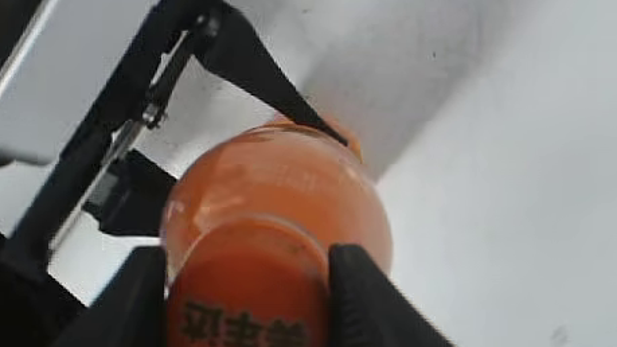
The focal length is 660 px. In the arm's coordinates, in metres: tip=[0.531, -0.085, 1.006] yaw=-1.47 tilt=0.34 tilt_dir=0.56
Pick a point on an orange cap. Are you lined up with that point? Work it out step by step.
Orange cap: pixel (246, 326)
Spot straight below the gripper: (249, 299)
Offset right in the picture ~ 0.000 m
Offset up in the picture ~ -0.001 m
Picture right, in the arm's axes = (cos(yaw), sin(yaw)) = (cos(-1.47), sin(-1.47)) = (0.101, -0.995)
Picture up, in the arm's axes = (-sin(yaw), cos(yaw)) = (0.995, 0.101)
Move = offset right * picture right + offset up * picture up = 0.000 * (0.101, -0.995) + (-0.001) * (0.995, 0.101) = (-0.001, 0.000) m
New position = tip + move = (0.531, -0.085) + (-0.001, 0.000) = (0.530, -0.085) m
Length of the move = sqrt((-0.001)**2 + 0.000**2) = 0.001 m
Lined up (within 0.02 m)? 0.001 < 0.02, so yes
